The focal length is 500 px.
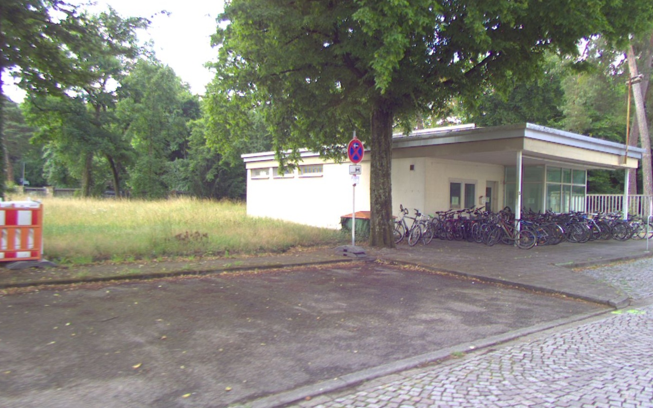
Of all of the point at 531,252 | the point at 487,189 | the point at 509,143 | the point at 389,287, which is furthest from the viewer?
the point at 487,189

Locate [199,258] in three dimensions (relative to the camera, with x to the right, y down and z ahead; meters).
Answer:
(-2.72, 1.13, 10.56)

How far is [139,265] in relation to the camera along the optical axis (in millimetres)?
9318

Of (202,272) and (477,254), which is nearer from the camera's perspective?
(202,272)

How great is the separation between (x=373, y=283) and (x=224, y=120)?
8.98 metres

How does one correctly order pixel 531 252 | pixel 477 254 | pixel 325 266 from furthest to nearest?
pixel 531 252, pixel 477 254, pixel 325 266

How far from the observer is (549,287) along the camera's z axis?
29.7 ft

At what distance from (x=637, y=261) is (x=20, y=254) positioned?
15.4 meters

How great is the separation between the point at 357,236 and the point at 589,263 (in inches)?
253

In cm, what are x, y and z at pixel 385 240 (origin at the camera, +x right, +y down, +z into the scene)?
(160, 96, 1356)

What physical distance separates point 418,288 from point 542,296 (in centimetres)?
208

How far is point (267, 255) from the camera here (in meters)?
11.6

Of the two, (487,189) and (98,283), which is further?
(487,189)

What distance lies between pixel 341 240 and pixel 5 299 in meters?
9.55

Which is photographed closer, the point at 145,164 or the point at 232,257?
the point at 232,257

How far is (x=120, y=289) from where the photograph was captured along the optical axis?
7.51 m

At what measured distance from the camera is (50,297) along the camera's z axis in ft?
22.4

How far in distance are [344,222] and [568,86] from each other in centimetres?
2693

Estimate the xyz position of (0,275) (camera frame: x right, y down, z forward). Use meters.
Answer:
(-5.16, 1.09, 7.72)

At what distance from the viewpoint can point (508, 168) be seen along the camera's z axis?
25.7 meters

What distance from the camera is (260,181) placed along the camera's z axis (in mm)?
28113

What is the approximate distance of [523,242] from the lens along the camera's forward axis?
16.1 m

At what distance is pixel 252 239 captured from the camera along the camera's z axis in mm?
12213
